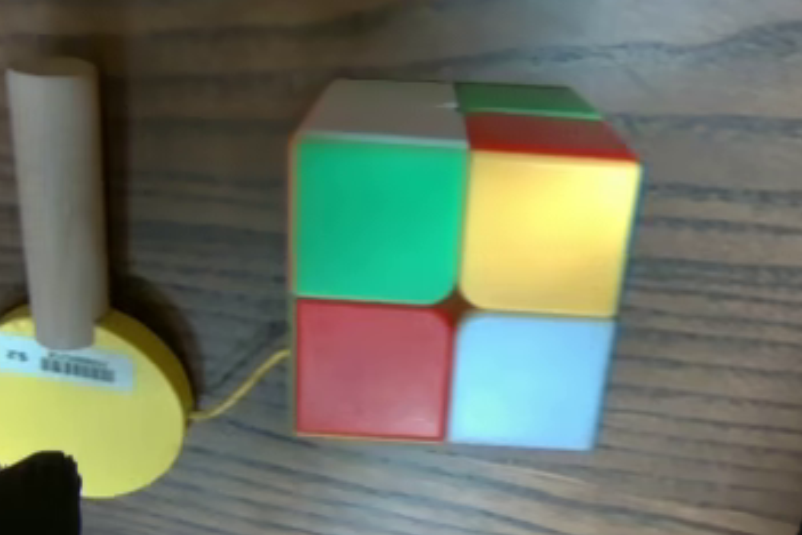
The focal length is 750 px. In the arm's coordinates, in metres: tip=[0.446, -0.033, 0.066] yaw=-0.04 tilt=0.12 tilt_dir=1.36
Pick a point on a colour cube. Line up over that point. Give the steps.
Colour cube: at (462, 264)
Going straight down, the gripper lands at: (436, 401)
Gap right in the picture ≈ 0.004 m
Gap up in the picture ≈ 0.023 m
Picture right, in the arm's axes = (cos(yaw), sin(yaw)) = (cos(-0.04), sin(-0.04)) = (0.999, -0.040)
Picture up, in the arm's axes = (-sin(yaw), cos(yaw)) = (0.040, 0.999)
Move = gap right * picture right + gap up * picture up = 0.004 * (0.999, -0.040) + 0.023 * (0.040, 0.999) = (0.005, 0.023) m
Target = tip + move = (0.446, -0.033) + (0.005, 0.023) = (0.451, -0.010) m
Length of the move = sqrt(0.005^2 + 0.023^2) = 0.024 m
Lined up to begin with (within 0.02 m)? 0.024 >= 0.02, so no
